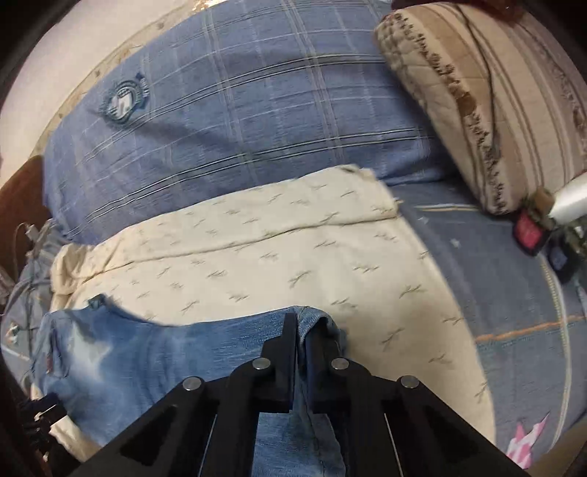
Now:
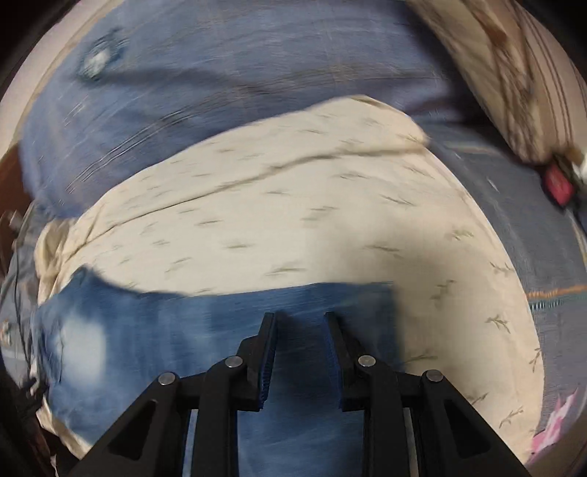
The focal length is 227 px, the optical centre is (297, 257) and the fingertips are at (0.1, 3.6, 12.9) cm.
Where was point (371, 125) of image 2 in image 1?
[352, 197]
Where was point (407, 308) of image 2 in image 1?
[360, 350]
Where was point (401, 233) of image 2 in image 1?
[364, 292]
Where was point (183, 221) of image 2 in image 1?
[194, 271]
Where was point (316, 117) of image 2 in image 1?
[307, 188]
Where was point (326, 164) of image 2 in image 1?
[311, 231]
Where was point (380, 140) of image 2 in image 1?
[357, 213]
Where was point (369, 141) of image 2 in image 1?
[348, 214]
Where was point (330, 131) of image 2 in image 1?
[317, 203]
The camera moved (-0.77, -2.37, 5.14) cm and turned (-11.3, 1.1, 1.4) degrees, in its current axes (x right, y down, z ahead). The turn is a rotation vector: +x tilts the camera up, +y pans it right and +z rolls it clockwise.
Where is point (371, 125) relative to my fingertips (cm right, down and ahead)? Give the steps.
Same point in image 1: (352, 197)
Lens distortion: too large to triangulate
Depth: about 22.1 cm
Right of the camera: about 8.6 cm
Down from the camera: about -15.5 cm
Offset = (right, down, depth) - fingertips = (8.6, -15.5, 22.1) - (0.1, 3.6, 12.9) = (8.5, -19.1, 9.2) cm
Between the fingers? no
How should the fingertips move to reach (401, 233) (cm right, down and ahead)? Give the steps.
Same point in image 1: (364, 292)
Lens distortion: too large to triangulate
Depth: about 16.6 cm
Right of the camera: about 8.2 cm
Down from the camera: about -1.9 cm
Offset = (right, down, depth) - fingertips = (8.2, -1.9, 16.6) - (0.1, 3.6, 12.9) = (8.1, -5.5, 3.7) cm
Between the fingers? no
